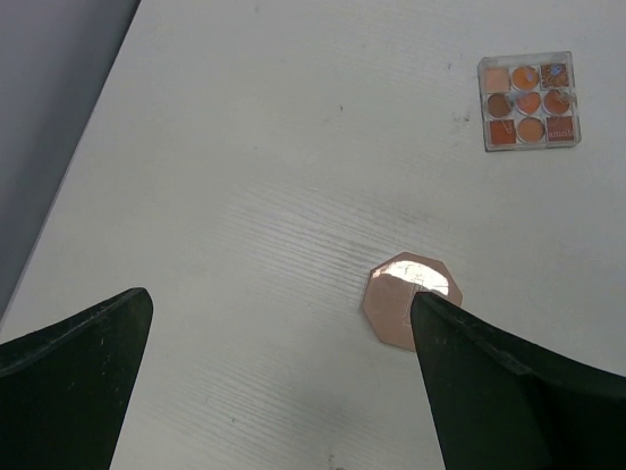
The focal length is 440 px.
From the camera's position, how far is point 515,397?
0.262 ft

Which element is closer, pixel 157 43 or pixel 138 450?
pixel 138 450

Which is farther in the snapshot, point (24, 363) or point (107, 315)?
point (107, 315)

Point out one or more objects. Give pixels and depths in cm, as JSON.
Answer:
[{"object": "octagonal peach compact", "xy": [390, 308], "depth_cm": 29.4}]

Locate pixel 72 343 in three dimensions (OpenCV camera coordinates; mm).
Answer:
(-54, 24, 96)

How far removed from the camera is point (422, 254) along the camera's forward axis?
0.325m

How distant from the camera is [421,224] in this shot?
1.079 ft

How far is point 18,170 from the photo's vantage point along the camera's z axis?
0.343 m

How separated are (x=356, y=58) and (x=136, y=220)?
0.214m

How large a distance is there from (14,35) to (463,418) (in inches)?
14.36

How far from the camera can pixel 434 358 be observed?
0.126 meters

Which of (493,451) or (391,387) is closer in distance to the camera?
(493,451)

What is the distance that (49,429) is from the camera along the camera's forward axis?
0.286ft

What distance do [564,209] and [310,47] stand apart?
228 millimetres

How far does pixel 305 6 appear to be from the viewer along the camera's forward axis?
0.362 metres

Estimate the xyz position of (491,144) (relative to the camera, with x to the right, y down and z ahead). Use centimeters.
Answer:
(13.1, -6.6, 33.1)

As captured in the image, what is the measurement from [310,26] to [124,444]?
13.89 inches

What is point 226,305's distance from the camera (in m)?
0.328
